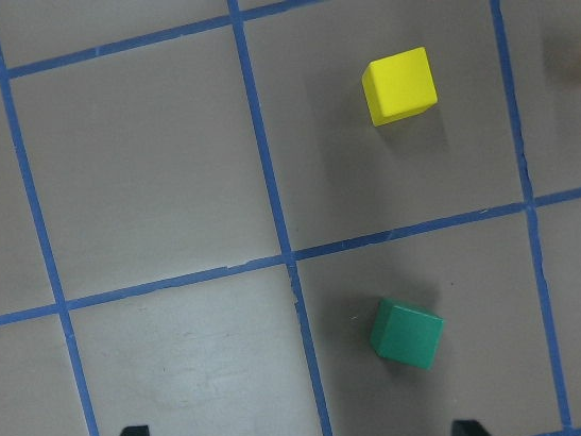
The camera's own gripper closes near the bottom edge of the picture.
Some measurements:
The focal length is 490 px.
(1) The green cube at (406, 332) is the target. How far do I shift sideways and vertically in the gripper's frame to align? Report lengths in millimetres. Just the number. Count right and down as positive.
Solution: [123, 43]
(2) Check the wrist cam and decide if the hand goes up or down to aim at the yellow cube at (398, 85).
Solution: up
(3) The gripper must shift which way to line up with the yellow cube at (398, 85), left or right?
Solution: right
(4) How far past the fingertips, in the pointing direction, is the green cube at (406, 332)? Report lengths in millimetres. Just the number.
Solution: 290
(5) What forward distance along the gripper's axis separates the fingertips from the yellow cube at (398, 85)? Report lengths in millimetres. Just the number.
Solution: 289
